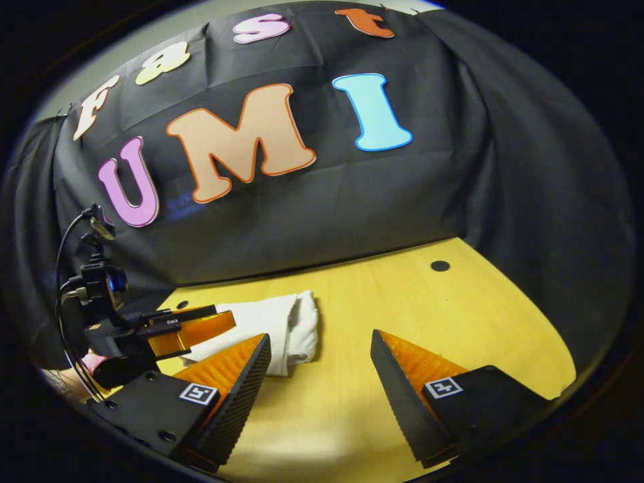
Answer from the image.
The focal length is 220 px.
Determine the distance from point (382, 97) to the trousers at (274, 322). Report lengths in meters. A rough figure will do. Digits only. 0.71
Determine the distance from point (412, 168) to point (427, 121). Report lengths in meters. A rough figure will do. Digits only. 0.18
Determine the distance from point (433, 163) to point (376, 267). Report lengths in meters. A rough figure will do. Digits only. 0.39
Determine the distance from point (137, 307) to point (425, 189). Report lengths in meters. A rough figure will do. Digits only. 1.29
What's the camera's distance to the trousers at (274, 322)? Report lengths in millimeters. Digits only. 420
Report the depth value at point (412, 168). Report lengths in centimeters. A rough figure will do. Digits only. 53
